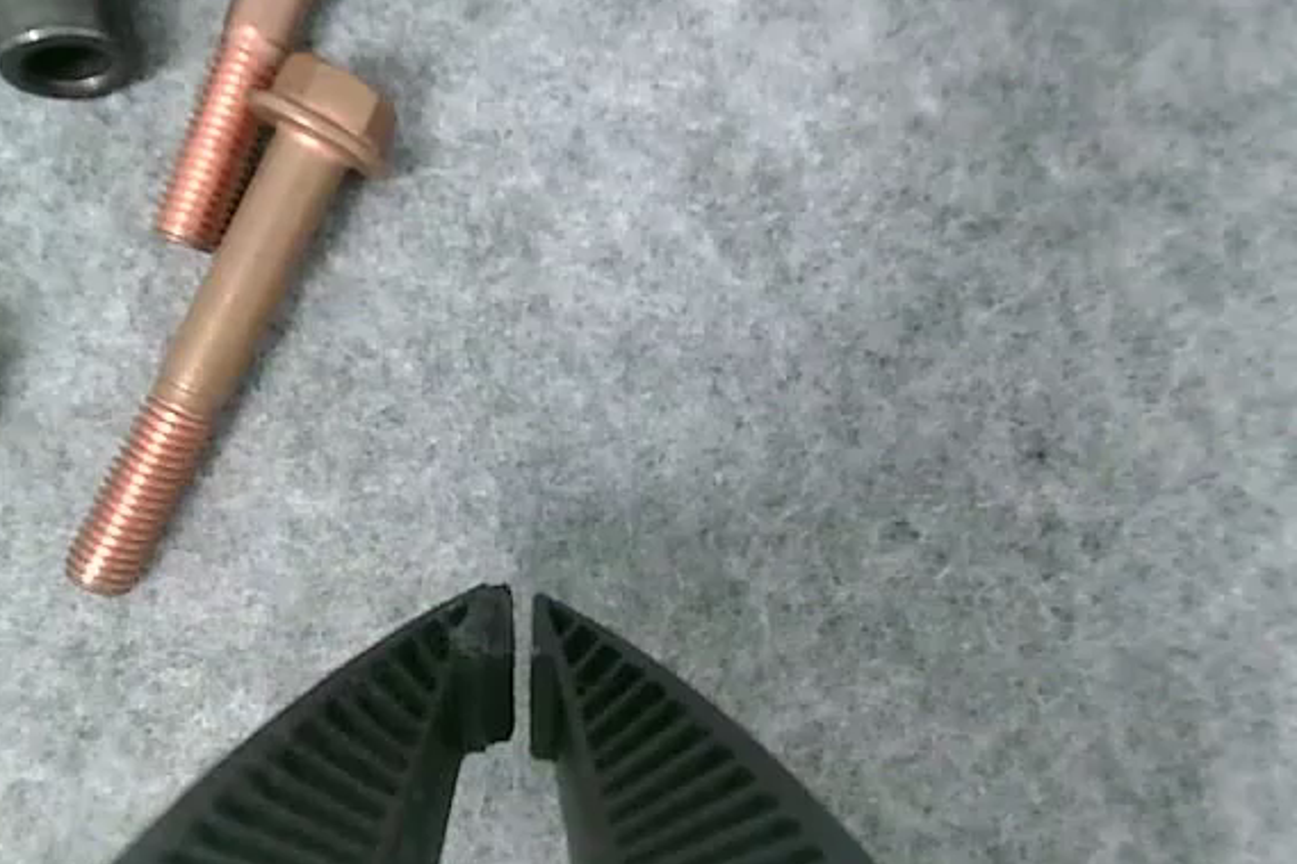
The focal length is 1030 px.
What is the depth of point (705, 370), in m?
0.140
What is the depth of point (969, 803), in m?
0.133
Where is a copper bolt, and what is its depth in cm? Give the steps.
Pixel: (331, 124)
Edge pixels: (136, 582), (343, 71)
Apparent size = sqrt((343 - 136)**2 + (582 - 71)**2) = 551 px
Physical size ~ 7.5 cm
Depth = focal length * physical size / apparent size = 1030 * 7.5 / 551 = 14.0 cm
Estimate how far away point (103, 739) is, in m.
0.141
